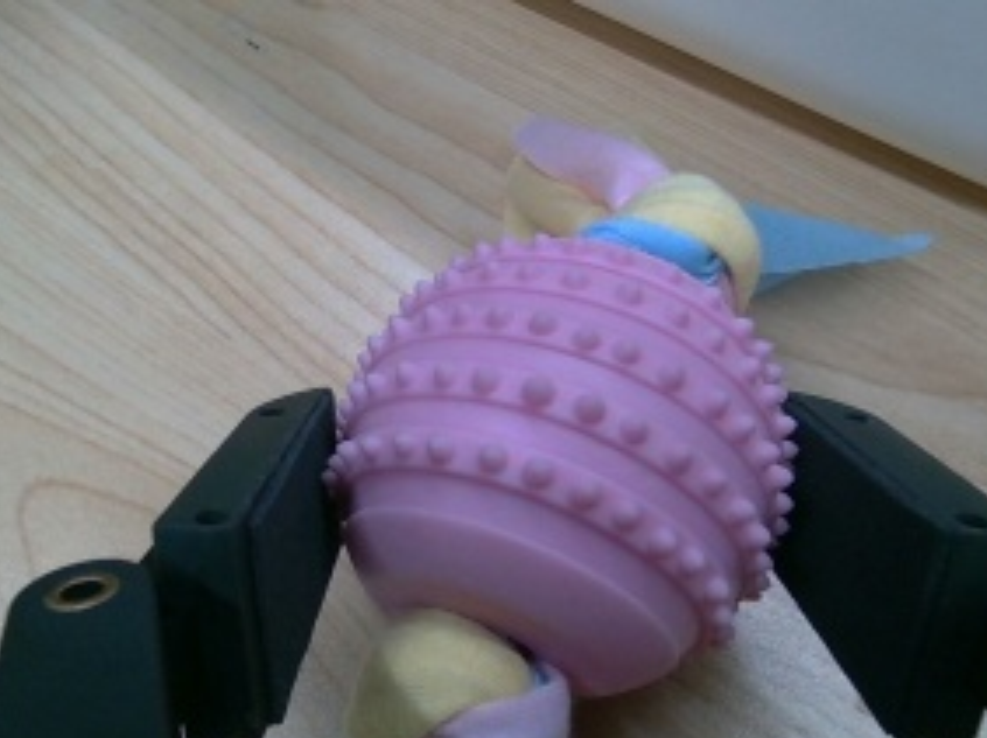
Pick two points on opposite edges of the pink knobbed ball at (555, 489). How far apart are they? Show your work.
True span: about 4.2 cm
Opposite edges: (493, 629), (657, 261)
Span in pixels = sqrt((657 - 493)^2 + (629 - 261)^2) = 403 px
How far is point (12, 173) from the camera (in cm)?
17.1
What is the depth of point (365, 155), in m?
0.169
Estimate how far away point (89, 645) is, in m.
0.060
